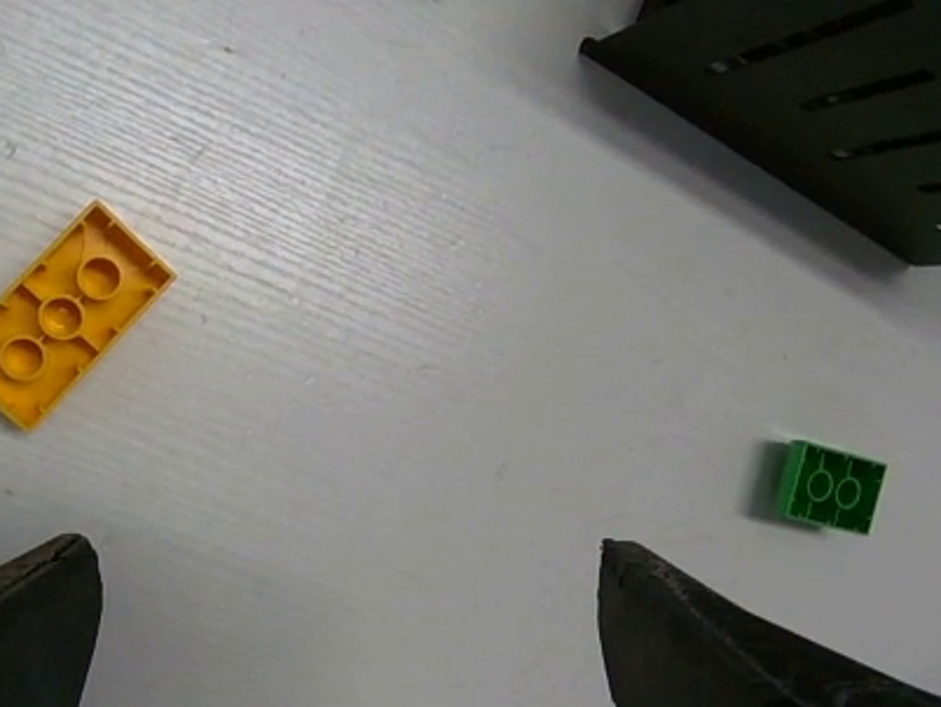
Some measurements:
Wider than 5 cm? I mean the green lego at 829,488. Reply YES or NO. NO
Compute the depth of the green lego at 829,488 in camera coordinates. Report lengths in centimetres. approximately 37.5 cm
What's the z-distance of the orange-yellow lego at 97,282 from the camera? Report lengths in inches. approximately 10.8 in
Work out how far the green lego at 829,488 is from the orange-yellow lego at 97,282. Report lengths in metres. approximately 0.295 m
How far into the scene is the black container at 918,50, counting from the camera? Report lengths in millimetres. approximately 256 mm
